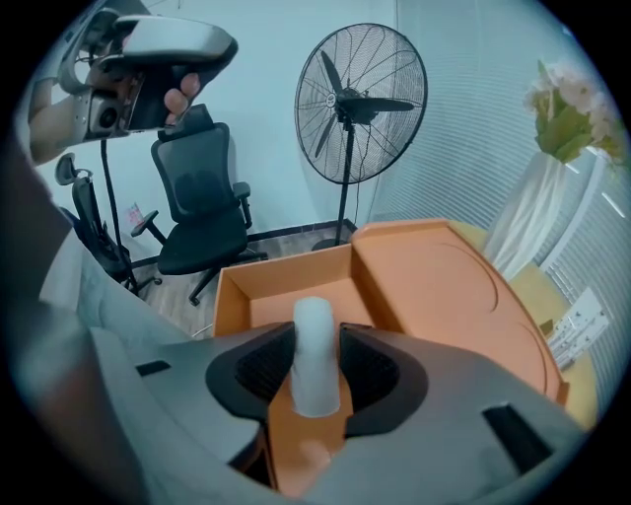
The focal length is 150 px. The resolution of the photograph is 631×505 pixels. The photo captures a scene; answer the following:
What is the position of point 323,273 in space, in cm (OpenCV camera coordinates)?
(0.9, 2.4, 15.2)

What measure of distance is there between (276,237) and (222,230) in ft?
2.32

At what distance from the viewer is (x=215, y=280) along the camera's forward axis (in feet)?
3.34

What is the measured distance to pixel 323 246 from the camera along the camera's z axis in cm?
131.4

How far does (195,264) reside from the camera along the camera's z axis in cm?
60.8

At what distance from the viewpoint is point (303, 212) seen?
4.528ft

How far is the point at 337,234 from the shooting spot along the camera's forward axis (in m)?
1.09

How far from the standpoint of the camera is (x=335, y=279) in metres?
0.16

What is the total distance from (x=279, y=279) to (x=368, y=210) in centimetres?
125.4

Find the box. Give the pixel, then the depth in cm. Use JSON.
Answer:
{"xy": [287, 287], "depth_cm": 15.5}

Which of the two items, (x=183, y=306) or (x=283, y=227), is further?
(x=283, y=227)

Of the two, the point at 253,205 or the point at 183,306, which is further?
the point at 253,205

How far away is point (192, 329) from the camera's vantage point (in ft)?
2.44

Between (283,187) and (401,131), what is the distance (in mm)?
968

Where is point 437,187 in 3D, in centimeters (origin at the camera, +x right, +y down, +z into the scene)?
(63.1, -32.5, 60.9)

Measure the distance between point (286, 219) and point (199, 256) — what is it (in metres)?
0.88

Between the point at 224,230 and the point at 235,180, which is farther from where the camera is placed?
the point at 235,180

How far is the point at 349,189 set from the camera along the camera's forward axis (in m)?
1.27
